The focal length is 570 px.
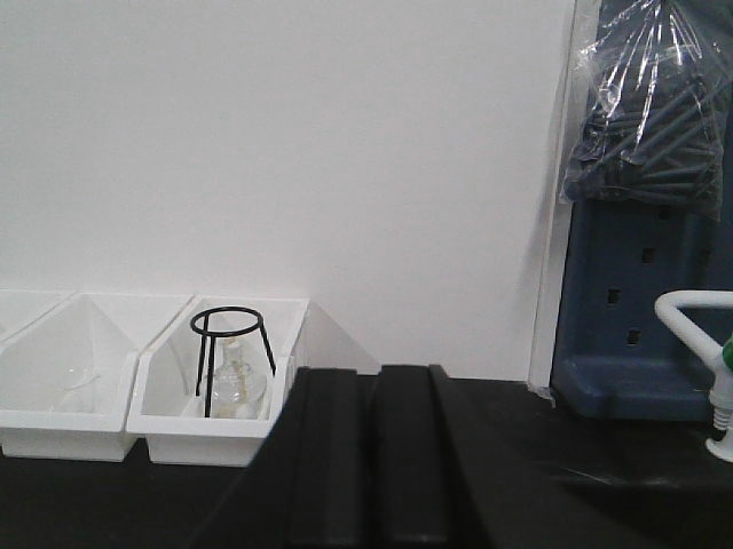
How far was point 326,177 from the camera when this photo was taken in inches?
28.66

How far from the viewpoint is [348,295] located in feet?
2.54

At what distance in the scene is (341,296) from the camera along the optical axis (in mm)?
774

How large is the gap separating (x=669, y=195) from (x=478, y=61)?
266 mm

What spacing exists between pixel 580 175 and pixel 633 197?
0.07 meters

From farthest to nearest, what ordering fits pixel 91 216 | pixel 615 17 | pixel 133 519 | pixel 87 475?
pixel 91 216
pixel 615 17
pixel 87 475
pixel 133 519

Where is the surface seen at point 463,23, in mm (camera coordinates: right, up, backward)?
(115, 276, -673)

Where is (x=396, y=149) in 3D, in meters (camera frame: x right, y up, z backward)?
(0.039, 0.136, -0.716)

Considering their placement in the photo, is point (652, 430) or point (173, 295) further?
point (173, 295)

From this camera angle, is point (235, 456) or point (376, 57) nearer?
point (235, 456)

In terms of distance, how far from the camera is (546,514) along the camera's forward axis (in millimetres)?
69

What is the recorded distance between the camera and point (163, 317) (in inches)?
30.35

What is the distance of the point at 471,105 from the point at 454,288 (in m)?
0.24

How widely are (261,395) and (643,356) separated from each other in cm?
49.3

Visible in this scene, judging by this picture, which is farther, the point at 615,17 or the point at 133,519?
the point at 615,17

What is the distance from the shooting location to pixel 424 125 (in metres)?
0.71

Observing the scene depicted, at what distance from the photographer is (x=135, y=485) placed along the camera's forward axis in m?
0.57

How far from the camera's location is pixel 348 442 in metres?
0.09

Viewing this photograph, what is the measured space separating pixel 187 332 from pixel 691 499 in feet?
1.94

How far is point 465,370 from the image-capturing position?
79.8 cm

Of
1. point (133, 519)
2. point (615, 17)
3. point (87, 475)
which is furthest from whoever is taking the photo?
point (615, 17)

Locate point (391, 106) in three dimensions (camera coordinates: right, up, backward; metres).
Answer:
(0.031, 0.186, -0.702)

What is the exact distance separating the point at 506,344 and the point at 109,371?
53.8cm
